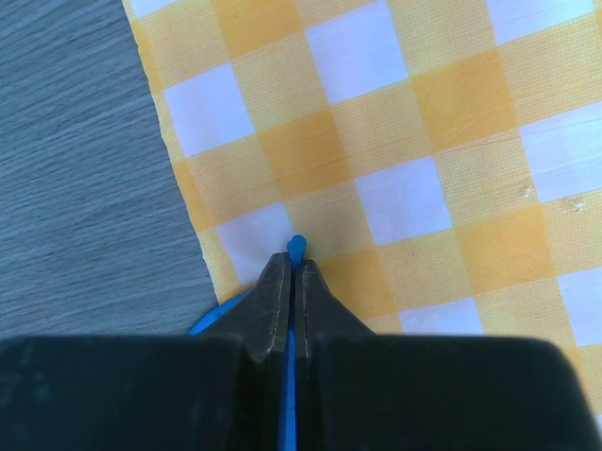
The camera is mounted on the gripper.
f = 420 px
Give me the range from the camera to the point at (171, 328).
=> About 170 millimetres
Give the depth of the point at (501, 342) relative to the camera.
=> About 35 millimetres
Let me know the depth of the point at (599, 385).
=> About 138 millimetres
